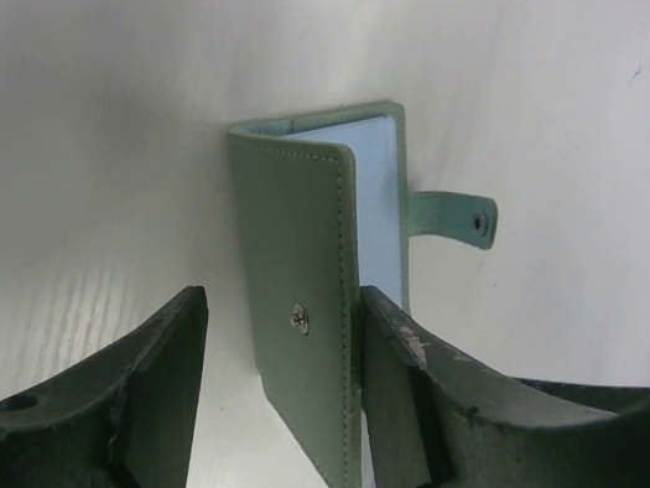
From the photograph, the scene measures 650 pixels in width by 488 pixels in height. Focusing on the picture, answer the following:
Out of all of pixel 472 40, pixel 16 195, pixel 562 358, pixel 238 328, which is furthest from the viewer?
pixel 562 358

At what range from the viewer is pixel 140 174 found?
0.558 feet

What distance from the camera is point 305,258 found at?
0.153 m

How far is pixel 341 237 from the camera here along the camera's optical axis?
13.4 cm

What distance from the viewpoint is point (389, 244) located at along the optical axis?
24.0cm

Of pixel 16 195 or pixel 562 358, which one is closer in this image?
pixel 16 195

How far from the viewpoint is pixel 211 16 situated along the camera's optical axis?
0.172 meters

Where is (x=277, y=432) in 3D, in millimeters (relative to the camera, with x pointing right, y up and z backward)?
(-21, -82, -234)

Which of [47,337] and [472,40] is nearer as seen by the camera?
[47,337]

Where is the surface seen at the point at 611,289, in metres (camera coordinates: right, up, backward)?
(0.206, -0.032, -0.401)

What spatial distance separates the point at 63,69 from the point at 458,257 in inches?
8.05

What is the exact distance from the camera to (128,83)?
0.528 ft

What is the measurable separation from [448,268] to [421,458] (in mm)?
206

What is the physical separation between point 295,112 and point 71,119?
0.266ft

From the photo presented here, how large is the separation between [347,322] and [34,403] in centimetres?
8.1

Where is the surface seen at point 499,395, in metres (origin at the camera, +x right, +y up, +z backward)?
(0.024, -0.021, -0.077)

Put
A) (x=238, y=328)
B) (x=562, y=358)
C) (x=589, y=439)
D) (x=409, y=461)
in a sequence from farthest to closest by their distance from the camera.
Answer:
(x=562, y=358) > (x=238, y=328) > (x=409, y=461) > (x=589, y=439)

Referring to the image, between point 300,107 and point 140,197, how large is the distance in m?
0.070

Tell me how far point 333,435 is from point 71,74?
0.129m

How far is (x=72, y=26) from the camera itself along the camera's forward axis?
0.484ft

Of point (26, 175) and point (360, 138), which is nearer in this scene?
point (26, 175)

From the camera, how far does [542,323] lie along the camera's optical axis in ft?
1.151

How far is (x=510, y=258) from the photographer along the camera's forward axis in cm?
31.1
